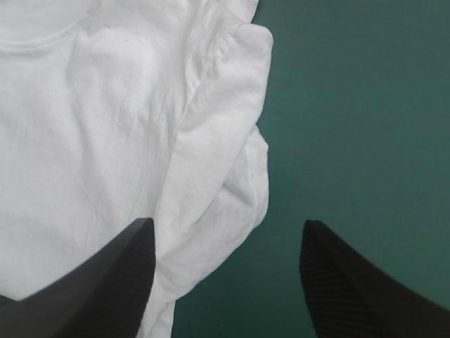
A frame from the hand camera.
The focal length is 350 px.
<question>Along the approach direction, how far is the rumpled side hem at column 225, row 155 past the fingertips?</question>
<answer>5.1 in</answer>
